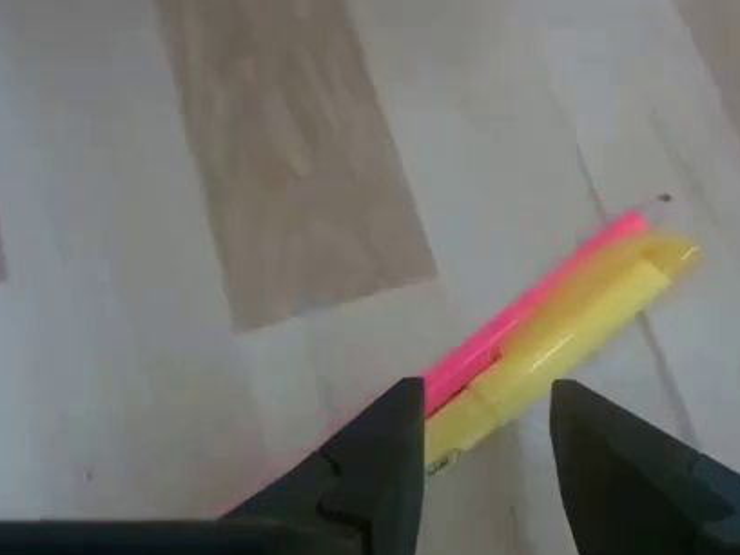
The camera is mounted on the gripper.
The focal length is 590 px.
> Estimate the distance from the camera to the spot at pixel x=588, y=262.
134 mm
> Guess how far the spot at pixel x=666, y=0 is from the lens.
157 mm
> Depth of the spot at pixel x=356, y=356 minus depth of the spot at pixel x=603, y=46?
-23 mm
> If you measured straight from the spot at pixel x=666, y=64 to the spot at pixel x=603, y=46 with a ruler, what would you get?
18 mm
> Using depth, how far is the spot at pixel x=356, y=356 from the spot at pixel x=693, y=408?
77 mm
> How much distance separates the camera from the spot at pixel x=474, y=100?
148 mm
